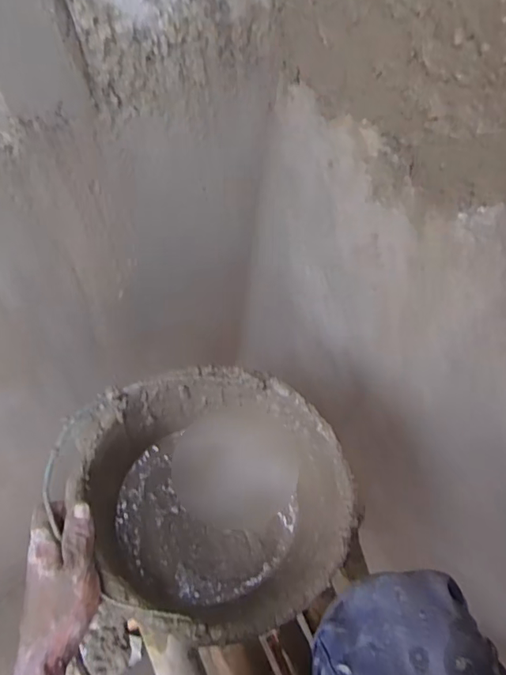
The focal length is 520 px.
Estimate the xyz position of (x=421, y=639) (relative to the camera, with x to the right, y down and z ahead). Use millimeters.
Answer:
(109, 194, 337)

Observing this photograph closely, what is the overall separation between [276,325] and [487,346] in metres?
0.594

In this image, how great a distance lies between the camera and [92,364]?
1038 mm

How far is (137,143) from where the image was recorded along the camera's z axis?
69.5cm

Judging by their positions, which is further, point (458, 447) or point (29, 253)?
point (458, 447)

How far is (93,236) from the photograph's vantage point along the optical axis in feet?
2.560

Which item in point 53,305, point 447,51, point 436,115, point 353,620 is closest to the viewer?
point 353,620

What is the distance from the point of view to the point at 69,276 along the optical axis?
2.695ft

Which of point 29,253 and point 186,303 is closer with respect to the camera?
point 29,253

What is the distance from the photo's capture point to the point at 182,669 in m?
0.670

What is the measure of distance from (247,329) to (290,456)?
678 mm

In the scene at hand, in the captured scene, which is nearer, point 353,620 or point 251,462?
point 353,620

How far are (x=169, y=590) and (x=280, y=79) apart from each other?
69.6 cm

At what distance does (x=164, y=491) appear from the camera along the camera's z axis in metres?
0.682

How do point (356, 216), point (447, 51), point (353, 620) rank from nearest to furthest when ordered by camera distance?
point (353, 620)
point (447, 51)
point (356, 216)

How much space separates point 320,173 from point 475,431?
0.468m

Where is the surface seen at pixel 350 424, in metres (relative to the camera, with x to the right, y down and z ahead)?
(0.213, 0.190, 1.141)

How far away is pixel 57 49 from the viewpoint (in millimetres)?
536

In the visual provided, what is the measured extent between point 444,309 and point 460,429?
24.5 centimetres

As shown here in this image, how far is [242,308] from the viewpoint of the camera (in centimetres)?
124.5

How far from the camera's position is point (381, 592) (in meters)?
0.374

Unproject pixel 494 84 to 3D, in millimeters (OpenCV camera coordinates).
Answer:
(224, -235, 486)

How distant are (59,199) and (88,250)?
0.391 ft
